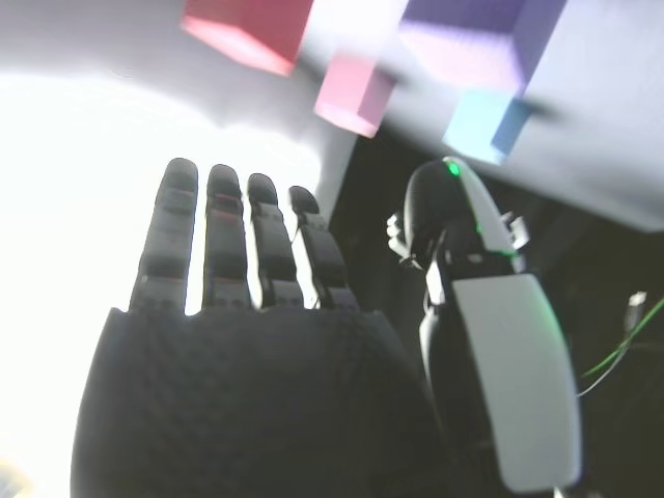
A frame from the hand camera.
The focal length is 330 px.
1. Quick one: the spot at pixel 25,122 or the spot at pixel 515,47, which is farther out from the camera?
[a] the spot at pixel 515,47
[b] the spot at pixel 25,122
[b] the spot at pixel 25,122
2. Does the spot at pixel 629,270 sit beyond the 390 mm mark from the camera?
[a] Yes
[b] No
[a] Yes
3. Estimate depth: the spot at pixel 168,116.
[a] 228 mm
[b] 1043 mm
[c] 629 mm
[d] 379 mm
[d] 379 mm
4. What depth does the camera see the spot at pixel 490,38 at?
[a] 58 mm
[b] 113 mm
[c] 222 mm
[b] 113 mm
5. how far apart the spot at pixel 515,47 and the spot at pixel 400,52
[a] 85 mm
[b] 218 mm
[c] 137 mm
[b] 218 mm
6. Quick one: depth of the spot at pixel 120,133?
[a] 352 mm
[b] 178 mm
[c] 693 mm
[a] 352 mm
